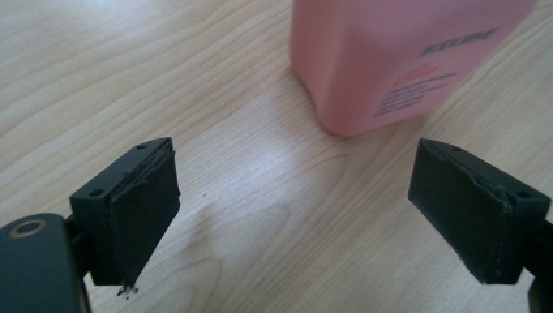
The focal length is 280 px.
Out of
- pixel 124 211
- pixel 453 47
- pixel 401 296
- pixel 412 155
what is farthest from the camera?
pixel 412 155

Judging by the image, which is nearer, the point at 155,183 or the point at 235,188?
the point at 155,183

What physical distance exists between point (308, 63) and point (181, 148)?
74mm

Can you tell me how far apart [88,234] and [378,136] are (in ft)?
0.426

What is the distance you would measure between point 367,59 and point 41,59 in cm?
17.3

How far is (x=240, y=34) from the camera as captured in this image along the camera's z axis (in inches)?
6.79

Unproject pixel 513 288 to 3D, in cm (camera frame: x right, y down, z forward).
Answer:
(9.9, 5.5, 11.8)

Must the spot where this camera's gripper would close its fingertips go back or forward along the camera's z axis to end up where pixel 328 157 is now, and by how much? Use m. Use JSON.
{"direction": "forward", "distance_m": 0.029}

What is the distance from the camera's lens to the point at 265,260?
0.389 feet

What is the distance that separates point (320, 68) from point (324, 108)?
1.8 centimetres

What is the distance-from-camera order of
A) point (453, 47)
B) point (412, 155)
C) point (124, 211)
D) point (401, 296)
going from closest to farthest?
point (124, 211)
point (453, 47)
point (401, 296)
point (412, 155)

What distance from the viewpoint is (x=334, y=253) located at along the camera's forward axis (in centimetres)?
12.1

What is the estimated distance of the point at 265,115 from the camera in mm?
149

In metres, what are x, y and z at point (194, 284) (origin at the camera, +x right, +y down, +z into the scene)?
(-0.033, 0.051, 0.113)

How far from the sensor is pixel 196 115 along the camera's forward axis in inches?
5.75

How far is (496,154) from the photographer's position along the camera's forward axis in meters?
0.146

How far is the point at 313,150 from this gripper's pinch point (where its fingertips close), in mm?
31

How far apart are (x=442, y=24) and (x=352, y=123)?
0.053 m

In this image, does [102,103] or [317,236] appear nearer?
[317,236]

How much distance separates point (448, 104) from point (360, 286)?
11.1cm

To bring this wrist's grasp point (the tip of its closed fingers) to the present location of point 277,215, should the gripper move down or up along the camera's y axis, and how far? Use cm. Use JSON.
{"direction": "down", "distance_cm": 2.4}

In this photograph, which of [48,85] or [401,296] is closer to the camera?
[401,296]

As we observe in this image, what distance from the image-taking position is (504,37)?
10.0 cm

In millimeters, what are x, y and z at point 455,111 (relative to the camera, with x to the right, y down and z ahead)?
(100, -25, 156)

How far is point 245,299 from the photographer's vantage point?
4.41 inches

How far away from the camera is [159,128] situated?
142mm

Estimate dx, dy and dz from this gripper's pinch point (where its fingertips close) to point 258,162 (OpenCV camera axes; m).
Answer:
(-0.018, 0.001, 0.026)
